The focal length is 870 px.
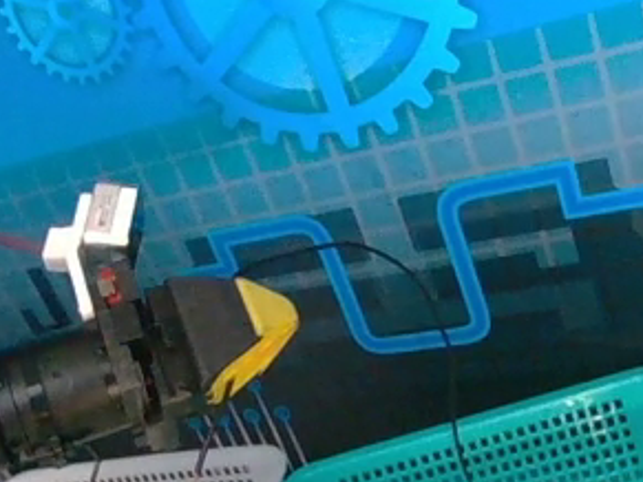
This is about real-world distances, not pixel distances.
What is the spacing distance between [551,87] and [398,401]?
1.127 ft

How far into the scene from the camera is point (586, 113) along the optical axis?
629mm

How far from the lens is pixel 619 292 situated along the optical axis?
27.21 inches

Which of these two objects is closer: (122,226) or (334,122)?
(122,226)

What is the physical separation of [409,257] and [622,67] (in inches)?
9.40

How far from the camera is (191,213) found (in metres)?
0.796

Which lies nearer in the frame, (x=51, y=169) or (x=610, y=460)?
(x=610, y=460)

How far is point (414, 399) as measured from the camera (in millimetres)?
816

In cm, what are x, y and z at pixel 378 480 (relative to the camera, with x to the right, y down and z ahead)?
(5.0, 20.7, 74.2)

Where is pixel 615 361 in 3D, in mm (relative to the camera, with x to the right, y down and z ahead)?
(253, 103, 724)

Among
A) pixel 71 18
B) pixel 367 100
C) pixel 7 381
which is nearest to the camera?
pixel 7 381

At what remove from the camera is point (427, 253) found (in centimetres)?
73.4

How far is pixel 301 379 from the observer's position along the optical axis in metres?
0.850

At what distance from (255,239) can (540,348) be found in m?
0.271

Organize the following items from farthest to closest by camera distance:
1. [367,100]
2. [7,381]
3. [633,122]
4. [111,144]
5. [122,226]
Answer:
[111,144], [367,100], [633,122], [122,226], [7,381]

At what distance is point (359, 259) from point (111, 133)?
24.5 centimetres

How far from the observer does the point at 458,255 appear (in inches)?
28.53

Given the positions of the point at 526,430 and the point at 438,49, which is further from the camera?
the point at 526,430

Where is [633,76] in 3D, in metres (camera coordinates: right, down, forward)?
(0.223, -0.118, 0.604)

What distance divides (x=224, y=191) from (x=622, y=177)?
0.338 metres

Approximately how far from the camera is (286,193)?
75.2 centimetres

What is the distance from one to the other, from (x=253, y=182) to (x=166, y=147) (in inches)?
3.25

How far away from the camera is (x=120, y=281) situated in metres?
0.419
